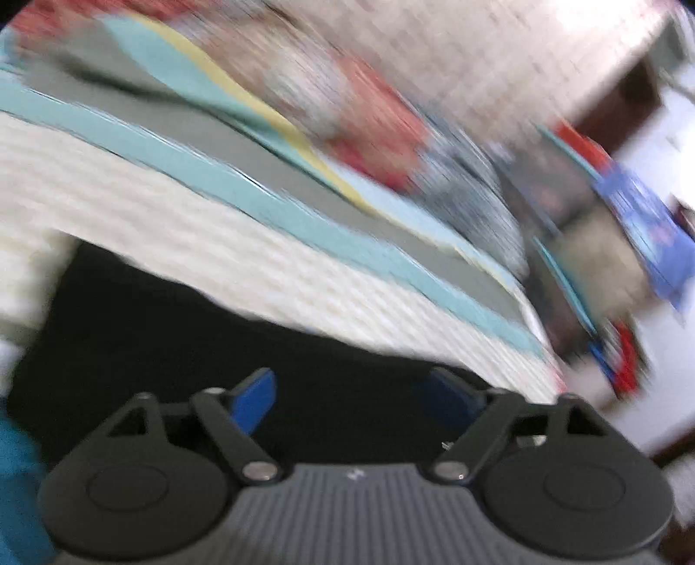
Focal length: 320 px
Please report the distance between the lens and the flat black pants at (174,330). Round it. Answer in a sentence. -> In camera coordinates, the flat black pants at (174,330) has a depth of 21 cm.
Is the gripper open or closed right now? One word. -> Open
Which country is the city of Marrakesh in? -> Morocco
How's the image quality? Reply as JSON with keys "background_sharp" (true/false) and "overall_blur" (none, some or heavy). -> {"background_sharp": false, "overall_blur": "heavy"}
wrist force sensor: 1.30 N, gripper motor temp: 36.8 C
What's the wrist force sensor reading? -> 1.30 N
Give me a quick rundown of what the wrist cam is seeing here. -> The camera is tilted over what looks like a bed, with a dark piece of fabric lying on a pale surface just beyond the gripper. Behind it are striped bands in grey, teal and yellow, plus a bunched-up pile of patterned red, white and grey fabric. More colorful items are blurred off to the right.
